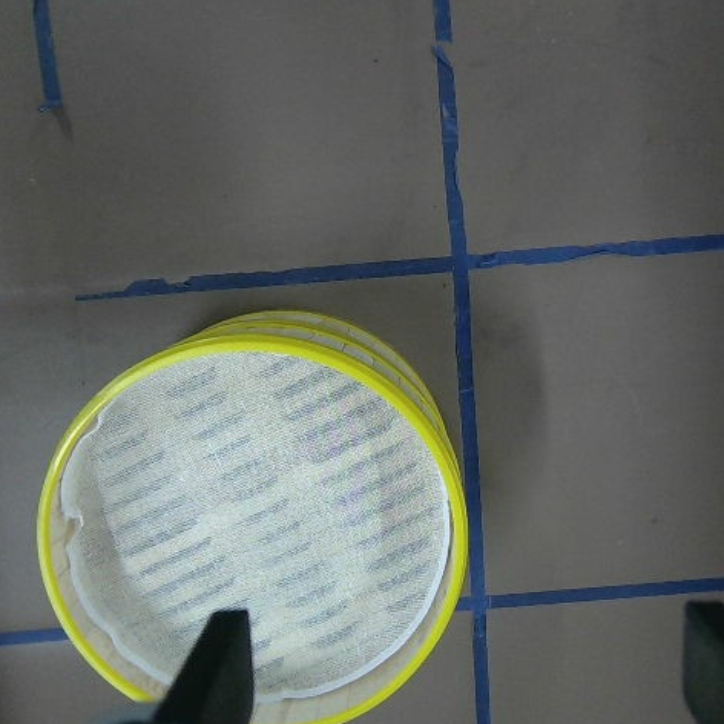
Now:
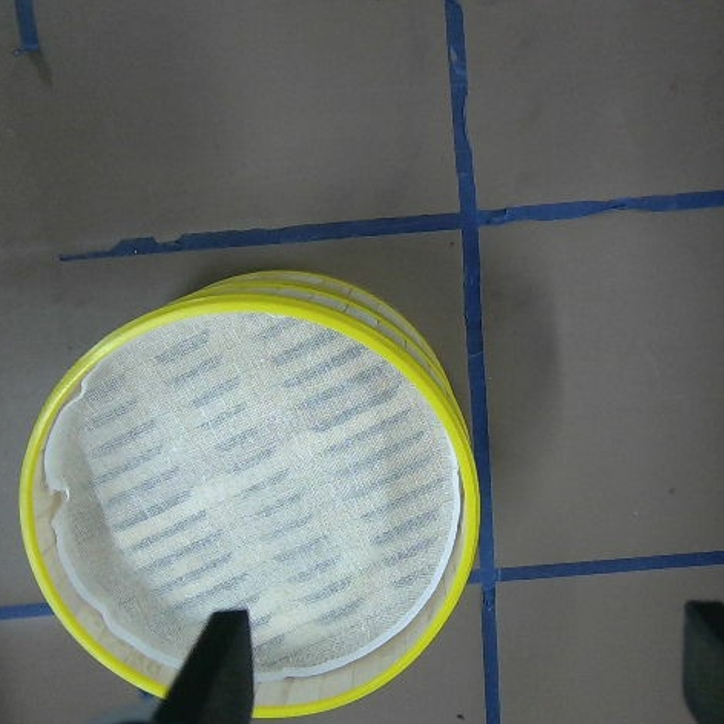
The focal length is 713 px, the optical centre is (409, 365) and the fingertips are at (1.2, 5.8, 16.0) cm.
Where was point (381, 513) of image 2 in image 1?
[375, 540]
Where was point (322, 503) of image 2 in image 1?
[320, 531]
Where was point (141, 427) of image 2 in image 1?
[152, 458]
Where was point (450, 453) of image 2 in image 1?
[440, 484]
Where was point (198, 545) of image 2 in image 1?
[203, 570]
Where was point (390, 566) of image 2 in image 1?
[384, 592]
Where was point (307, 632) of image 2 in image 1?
[305, 655]
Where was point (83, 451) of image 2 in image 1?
[96, 481]
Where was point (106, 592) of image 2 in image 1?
[115, 616]
